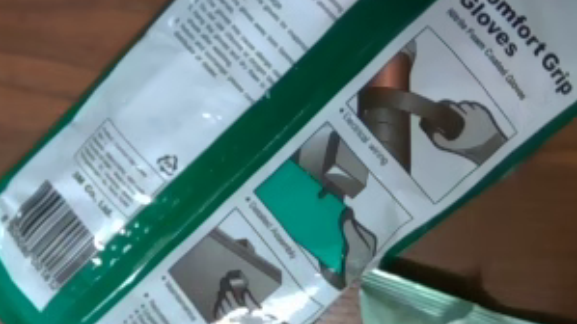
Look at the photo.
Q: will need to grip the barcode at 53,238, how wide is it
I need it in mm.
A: It's about 36 millimeters across.
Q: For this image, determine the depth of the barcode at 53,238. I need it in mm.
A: 258 millimeters from the camera.
